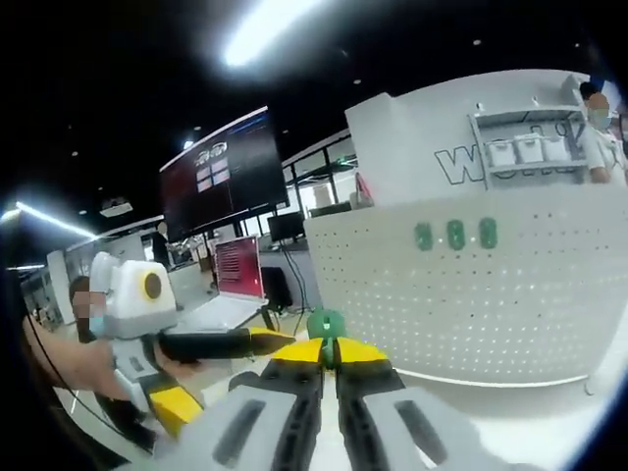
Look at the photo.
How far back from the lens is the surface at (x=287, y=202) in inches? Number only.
23.9

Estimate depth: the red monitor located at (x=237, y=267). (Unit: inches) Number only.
30.6

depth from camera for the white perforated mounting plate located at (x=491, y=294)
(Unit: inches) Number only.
9.3

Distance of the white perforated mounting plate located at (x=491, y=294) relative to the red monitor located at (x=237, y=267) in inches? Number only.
32.0

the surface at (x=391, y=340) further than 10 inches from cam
Yes.

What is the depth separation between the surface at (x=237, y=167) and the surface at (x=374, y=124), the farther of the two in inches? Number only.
76.3

